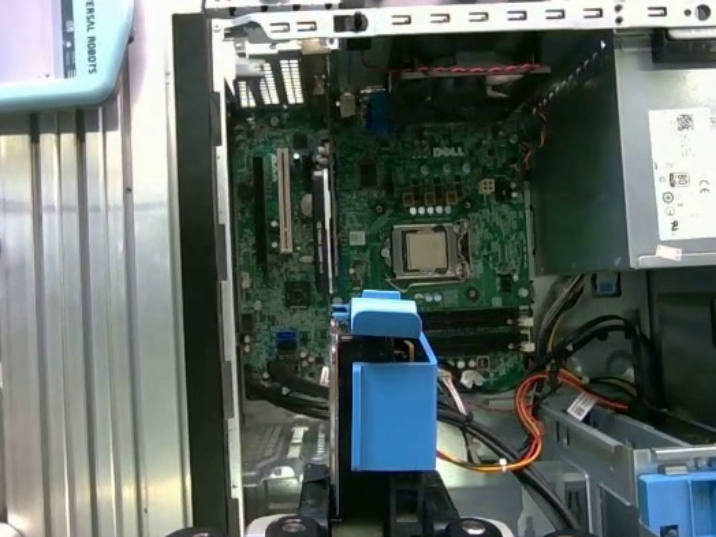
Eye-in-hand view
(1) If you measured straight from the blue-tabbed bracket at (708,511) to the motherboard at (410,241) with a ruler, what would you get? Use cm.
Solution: 26.5 centimeters
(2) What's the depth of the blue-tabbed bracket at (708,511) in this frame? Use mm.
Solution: 308 millimeters
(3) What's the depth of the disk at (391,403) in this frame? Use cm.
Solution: 12.5 centimeters
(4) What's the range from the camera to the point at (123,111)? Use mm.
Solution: 466 millimeters
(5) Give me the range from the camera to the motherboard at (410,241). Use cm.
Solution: 45.0 centimeters
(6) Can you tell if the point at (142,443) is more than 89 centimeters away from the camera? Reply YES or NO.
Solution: NO
